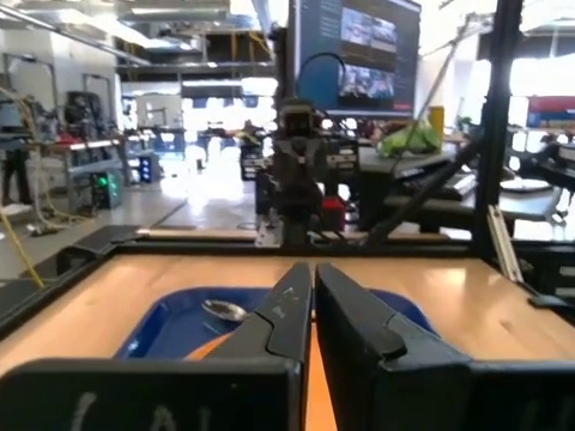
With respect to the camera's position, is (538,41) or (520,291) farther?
(538,41)

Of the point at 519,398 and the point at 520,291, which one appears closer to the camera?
the point at 519,398

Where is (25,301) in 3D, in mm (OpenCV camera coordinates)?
(-362, 118, 520)

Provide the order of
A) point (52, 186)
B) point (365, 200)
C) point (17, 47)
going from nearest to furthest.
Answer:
point (365, 200) < point (52, 186) < point (17, 47)

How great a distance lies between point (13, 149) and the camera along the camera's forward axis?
385.4 centimetres

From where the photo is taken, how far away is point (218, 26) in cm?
547.4

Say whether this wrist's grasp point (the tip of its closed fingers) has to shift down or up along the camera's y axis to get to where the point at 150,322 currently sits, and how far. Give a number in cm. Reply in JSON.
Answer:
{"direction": "down", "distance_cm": 11.2}

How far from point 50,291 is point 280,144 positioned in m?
0.405

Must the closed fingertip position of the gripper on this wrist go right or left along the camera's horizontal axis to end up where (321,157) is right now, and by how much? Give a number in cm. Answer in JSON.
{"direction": "right", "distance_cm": 4.3}

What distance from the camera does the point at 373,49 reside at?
50.21 inches

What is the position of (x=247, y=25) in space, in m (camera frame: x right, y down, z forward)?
(-0.572, -2.699, 5.504)

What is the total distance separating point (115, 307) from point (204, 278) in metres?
0.153

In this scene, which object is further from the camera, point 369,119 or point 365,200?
point 369,119

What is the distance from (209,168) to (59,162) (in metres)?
1.939

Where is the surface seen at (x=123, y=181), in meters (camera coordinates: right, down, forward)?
(-2.360, -0.493, 5.522)

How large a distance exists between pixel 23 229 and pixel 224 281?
3.989 m

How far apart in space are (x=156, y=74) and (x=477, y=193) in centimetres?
556.2

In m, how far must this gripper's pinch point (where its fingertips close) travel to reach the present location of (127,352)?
0.365

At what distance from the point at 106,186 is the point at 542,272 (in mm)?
4817

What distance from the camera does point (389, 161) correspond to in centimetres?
111.6

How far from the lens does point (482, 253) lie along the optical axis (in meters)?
0.756

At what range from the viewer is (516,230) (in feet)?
2.779

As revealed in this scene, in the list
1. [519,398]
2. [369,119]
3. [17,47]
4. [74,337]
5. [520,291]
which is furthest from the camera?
[17,47]

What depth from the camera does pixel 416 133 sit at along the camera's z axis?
3.856 ft

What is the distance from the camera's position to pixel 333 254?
76.6 cm

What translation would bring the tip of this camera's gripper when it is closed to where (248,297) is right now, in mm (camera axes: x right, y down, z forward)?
(-63, 97, 443)

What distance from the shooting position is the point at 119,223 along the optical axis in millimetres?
3968
